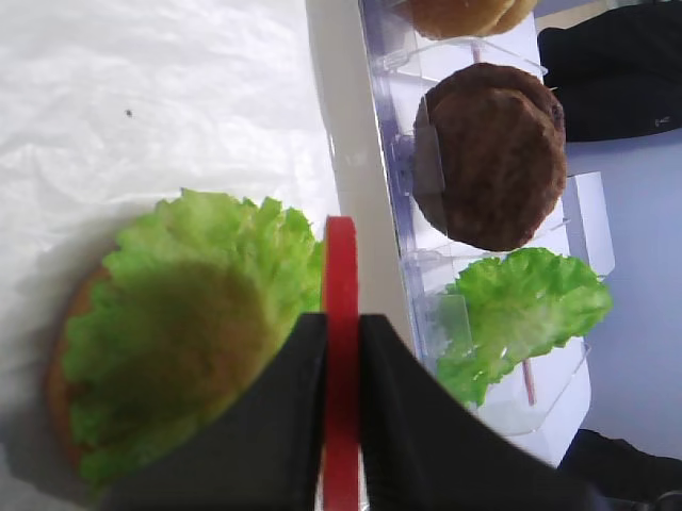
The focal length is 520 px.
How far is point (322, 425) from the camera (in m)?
0.10
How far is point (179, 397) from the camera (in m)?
0.16
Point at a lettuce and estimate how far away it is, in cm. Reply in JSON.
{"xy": [181, 320], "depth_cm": 16.7}
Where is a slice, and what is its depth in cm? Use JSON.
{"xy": [341, 277], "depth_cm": 11.6}
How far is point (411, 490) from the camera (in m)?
0.06
